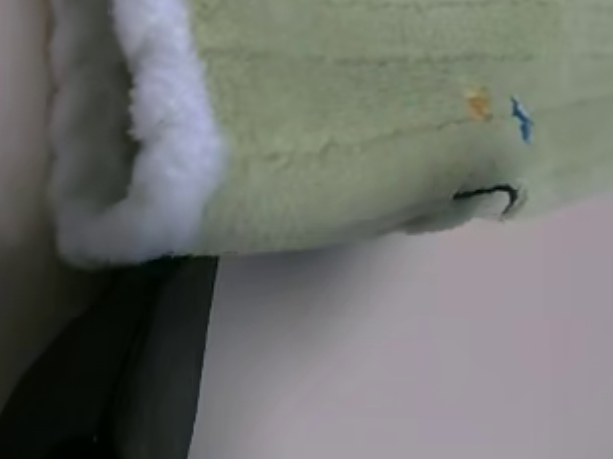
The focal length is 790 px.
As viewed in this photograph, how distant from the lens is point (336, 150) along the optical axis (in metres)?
0.117

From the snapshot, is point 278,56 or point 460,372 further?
point 460,372

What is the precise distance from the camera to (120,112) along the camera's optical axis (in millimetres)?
110

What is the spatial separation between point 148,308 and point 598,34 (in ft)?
0.499

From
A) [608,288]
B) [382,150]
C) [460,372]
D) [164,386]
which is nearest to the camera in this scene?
[164,386]

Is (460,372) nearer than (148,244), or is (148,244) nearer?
(148,244)

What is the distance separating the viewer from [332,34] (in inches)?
4.89

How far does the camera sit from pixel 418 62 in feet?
0.458

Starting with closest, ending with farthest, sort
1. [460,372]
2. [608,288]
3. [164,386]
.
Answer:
[164,386] → [460,372] → [608,288]

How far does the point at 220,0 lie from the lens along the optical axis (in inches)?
4.17

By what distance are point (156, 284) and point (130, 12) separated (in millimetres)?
34

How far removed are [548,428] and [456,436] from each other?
46mm

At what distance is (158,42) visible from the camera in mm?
99

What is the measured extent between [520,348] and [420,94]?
0.105m

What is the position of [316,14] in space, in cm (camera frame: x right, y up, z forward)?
(0.2, 3.4, 12.2)

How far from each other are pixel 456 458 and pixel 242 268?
0.286ft

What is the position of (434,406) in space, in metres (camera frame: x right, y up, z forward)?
(0.031, -0.042, 0.191)

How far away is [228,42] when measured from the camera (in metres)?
0.106

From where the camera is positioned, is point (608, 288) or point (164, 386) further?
point (608, 288)

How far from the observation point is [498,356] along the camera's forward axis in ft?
0.683

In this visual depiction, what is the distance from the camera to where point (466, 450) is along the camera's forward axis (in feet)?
0.663

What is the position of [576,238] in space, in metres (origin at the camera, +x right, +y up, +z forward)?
(0.081, -0.003, 0.233)
